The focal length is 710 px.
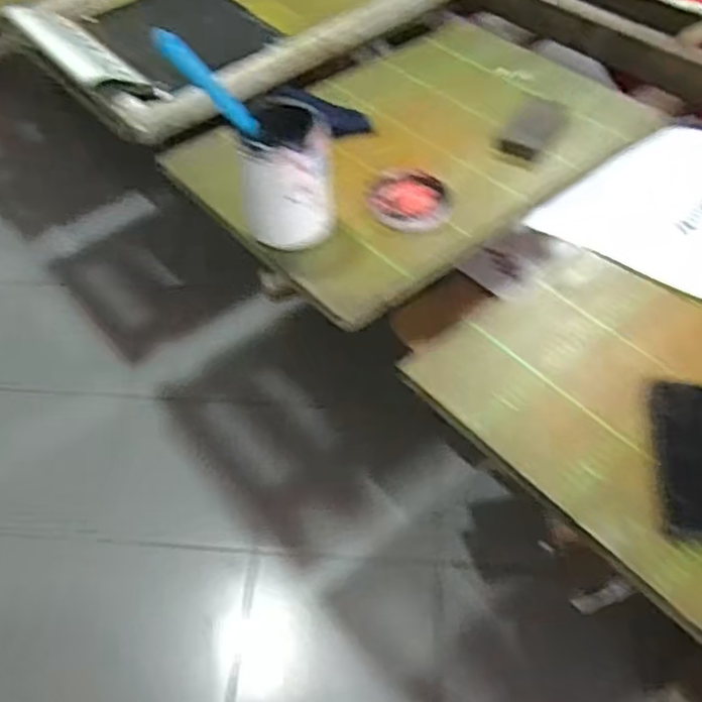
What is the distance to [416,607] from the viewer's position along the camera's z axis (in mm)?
1424

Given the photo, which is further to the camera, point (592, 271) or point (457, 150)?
point (457, 150)

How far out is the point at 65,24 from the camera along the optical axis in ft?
3.772

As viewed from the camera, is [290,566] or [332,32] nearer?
[332,32]

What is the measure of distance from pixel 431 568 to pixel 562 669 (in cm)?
30.2

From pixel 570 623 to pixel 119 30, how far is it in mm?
1350

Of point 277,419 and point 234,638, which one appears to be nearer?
point 234,638

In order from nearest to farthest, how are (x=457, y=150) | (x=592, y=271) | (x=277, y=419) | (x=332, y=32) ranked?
1. (x=592, y=271)
2. (x=457, y=150)
3. (x=332, y=32)
4. (x=277, y=419)

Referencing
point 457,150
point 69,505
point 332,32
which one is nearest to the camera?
point 457,150

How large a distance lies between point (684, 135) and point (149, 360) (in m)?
1.664

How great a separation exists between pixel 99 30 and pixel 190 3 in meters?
0.164

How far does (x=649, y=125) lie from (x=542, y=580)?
2.872 ft

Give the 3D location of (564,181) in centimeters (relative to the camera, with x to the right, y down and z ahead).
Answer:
(27.0, -21.5, 89.4)

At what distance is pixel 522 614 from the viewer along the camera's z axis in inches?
53.45

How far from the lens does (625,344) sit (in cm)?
72.8

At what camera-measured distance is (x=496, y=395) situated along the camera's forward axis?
69.5cm

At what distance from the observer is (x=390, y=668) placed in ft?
4.552

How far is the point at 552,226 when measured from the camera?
0.847 metres

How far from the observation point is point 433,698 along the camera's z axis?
52.87 inches

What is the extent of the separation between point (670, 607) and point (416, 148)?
642 millimetres

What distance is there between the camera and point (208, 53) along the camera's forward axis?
126.5 centimetres

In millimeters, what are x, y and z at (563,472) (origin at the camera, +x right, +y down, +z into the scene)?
(191, 110, 637)

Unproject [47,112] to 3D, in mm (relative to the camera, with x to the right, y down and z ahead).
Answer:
(-1055, -830, 2458)
